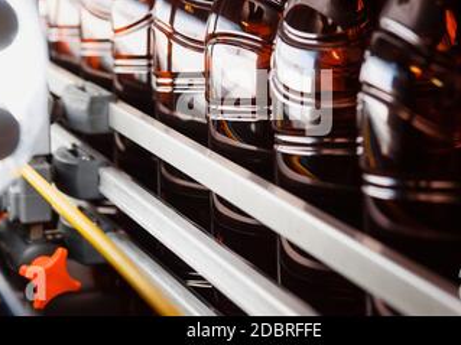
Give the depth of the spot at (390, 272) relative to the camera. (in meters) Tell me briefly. Somewhere near 1.05 m.
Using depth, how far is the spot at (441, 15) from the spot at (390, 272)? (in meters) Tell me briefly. Roughly 0.17 m.
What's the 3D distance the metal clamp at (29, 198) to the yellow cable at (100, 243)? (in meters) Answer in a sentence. It's about 0.23 m.
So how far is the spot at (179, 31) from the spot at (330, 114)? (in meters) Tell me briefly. About 0.28 m.
